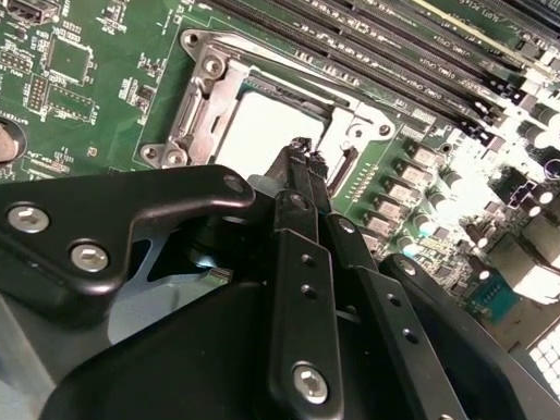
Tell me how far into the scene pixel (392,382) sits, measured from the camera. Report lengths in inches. 2.9
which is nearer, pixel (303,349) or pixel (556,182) pixel (303,349)
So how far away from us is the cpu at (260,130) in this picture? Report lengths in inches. 7.4
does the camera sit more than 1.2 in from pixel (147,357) yes
